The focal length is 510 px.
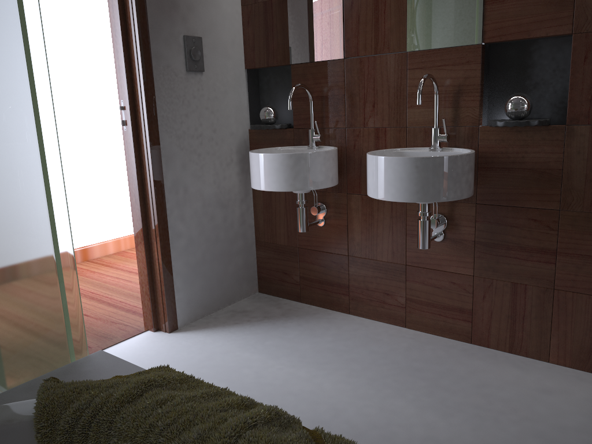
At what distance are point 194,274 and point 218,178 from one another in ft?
1.68

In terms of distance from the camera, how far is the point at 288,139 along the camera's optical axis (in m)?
2.67

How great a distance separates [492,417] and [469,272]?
25.8 inches

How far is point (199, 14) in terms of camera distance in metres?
2.47

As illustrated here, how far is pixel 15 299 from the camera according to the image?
46.7 inches

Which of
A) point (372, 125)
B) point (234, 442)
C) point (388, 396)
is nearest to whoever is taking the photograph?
point (234, 442)

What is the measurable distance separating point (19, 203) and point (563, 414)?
5.87 feet

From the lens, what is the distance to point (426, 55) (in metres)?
2.14

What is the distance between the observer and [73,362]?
1.30 metres

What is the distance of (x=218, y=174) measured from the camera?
2.68 metres

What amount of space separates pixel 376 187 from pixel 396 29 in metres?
0.74

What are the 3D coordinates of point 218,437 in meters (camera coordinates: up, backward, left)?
(-0.36, -0.86, 0.13)

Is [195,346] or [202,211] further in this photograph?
[202,211]

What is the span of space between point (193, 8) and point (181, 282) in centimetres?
132

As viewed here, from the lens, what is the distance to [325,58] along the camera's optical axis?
2.44 metres

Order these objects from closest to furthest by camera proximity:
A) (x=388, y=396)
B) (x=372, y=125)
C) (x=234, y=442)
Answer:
1. (x=234, y=442)
2. (x=388, y=396)
3. (x=372, y=125)

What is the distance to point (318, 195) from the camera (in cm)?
262

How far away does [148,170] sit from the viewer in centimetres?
236

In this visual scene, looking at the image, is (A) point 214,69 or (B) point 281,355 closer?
(B) point 281,355

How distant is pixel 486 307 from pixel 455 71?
39.4 inches

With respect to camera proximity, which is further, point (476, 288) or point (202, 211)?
point (202, 211)

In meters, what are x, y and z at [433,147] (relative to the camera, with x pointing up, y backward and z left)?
(0.31, -2.13, -0.57)

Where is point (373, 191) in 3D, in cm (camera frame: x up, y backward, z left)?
(12, -199, -30)
